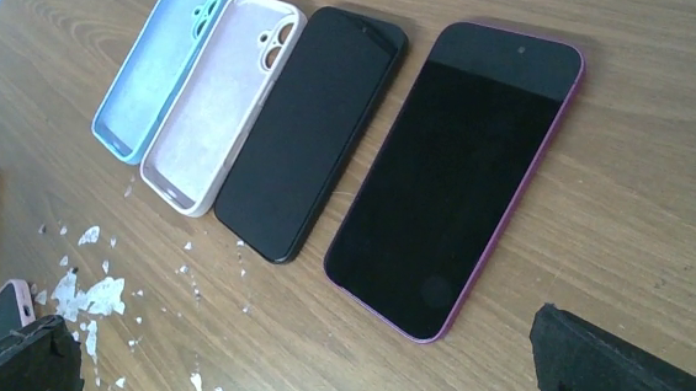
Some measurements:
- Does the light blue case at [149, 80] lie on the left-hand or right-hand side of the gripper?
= left
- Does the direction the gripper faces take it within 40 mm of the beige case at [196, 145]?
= no
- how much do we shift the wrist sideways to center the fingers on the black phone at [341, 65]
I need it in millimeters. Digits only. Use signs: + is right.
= 21
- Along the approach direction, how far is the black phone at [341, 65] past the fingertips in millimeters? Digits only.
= 201
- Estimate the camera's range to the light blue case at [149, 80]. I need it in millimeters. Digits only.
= 380
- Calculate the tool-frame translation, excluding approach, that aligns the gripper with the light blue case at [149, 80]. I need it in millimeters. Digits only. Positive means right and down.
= (-122, 29)
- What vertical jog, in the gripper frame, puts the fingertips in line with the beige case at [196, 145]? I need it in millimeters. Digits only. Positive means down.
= 56
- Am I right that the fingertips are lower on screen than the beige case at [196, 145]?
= yes
